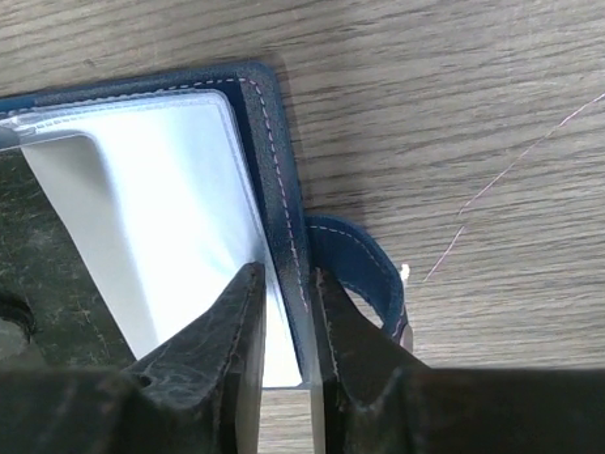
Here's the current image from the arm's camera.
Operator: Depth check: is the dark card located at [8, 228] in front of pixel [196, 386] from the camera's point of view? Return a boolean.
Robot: False
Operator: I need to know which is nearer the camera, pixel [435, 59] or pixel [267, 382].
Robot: Closer: pixel [435, 59]
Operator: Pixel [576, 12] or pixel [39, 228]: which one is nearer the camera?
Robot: Pixel [576, 12] is closest.
